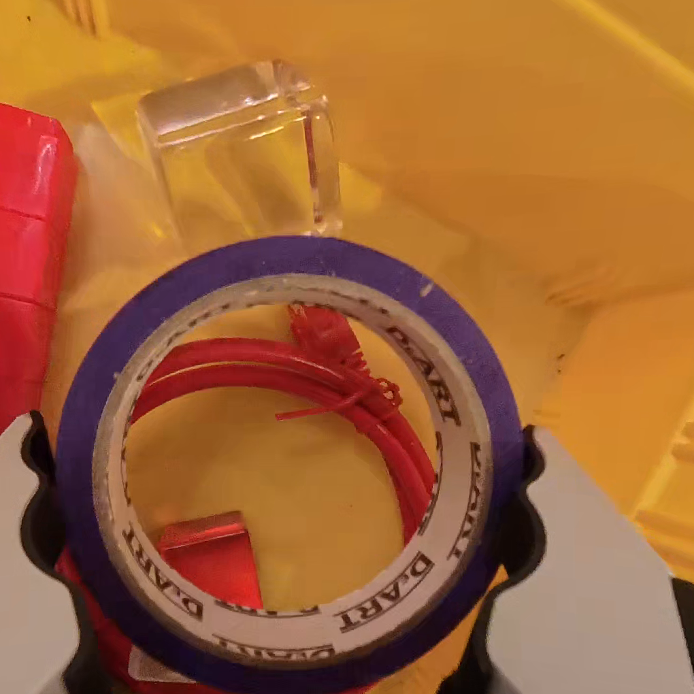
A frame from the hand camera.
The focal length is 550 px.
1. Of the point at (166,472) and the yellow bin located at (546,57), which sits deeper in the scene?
The point at (166,472)
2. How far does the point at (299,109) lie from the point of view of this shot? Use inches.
5.3 in
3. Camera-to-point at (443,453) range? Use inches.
5.3 in
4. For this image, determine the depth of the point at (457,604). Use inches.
4.7 in
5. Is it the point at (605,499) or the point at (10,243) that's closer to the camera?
The point at (605,499)
